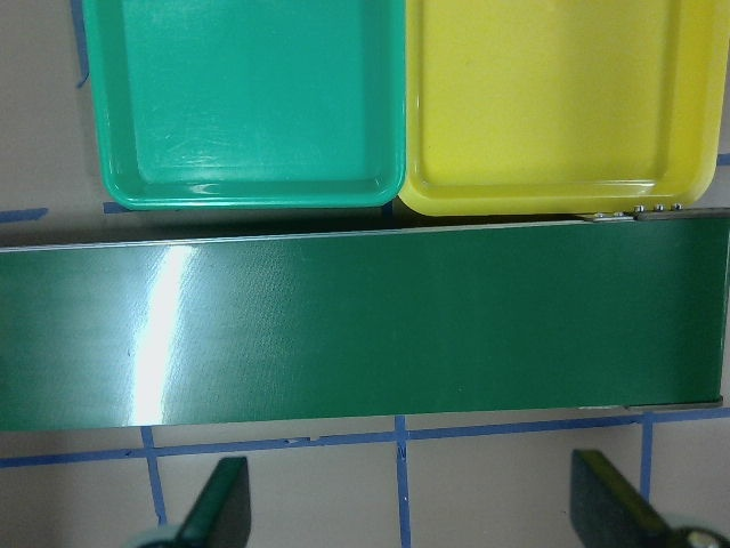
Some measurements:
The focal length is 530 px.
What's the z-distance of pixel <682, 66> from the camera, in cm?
~43.5 centimetres
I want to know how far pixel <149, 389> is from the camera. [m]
~0.428 metres
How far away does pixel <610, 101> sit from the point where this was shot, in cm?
~44.5 centimetres
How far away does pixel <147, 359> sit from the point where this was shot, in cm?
~42.4 centimetres
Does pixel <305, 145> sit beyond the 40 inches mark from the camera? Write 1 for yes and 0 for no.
0
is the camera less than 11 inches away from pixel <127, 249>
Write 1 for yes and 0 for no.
0
